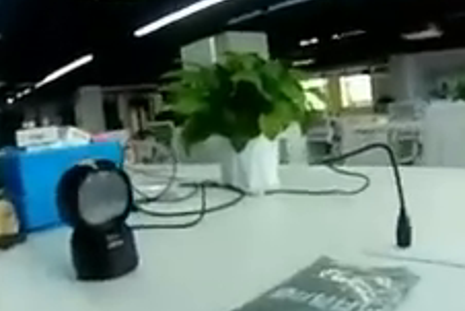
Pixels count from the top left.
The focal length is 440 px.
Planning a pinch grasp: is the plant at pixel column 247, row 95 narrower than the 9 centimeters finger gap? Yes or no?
no
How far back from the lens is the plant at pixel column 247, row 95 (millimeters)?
~899 millimeters
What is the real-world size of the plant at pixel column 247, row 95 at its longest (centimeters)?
~28.7 centimeters
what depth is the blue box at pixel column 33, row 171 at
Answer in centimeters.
~73.6 centimeters
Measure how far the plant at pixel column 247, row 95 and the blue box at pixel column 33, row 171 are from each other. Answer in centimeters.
~45.4 centimeters
